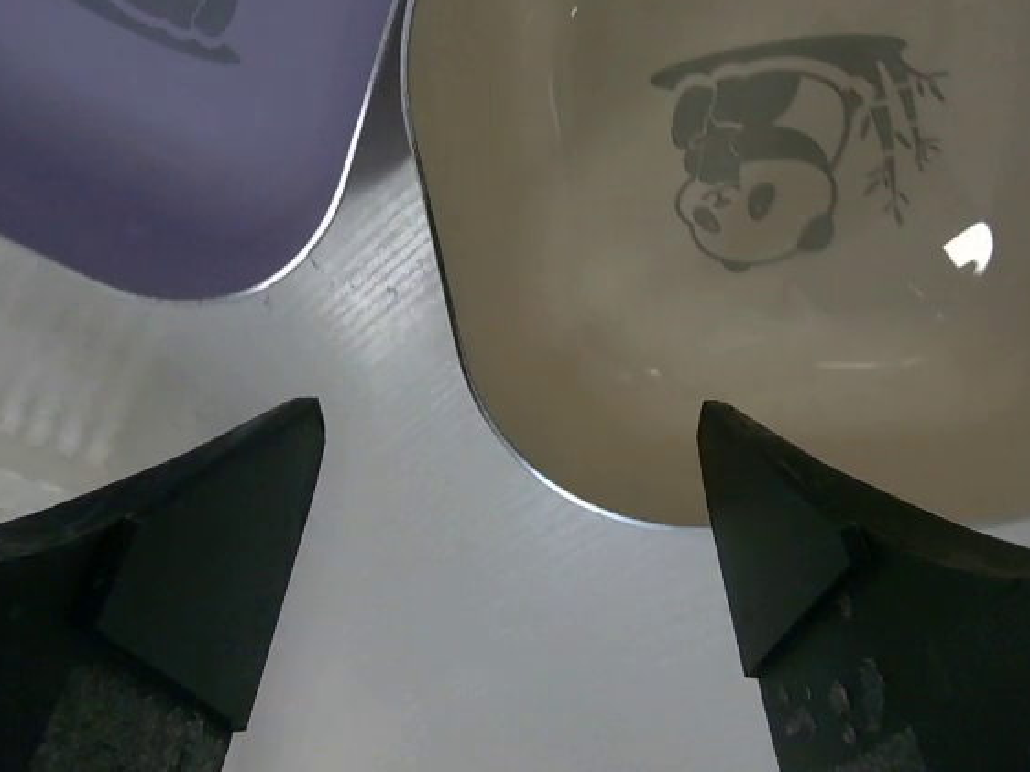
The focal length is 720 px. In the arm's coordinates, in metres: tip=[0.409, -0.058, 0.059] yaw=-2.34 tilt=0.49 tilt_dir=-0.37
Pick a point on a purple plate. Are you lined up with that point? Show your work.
Purple plate: pixel (154, 57)
Spot straight below the gripper: (522, 387)
Offset right in the image ≈ -0.094 m
Offset up in the image ≈ 0.067 m
Image right, in the arm's axes = (cos(yaw), sin(yaw)) = (cos(-2.34), sin(-2.34)) = (-0.696, -0.718)
Image up, in the arm's axes = (-sin(yaw), cos(yaw)) = (0.718, -0.696)
Move = offset right × image right + offset up × image up = -0.094 × (-0.696, -0.718) + 0.067 × (0.718, -0.696) = (0.114, 0.021) m
Goal = tip + move = (0.409, -0.058) + (0.114, 0.021) = (0.523, -0.037) m
Length of the move = √(0.114² + 0.021²) = 0.116 m
Lined up (within 0.02 m)? 0.116 ≥ 0.02, so no
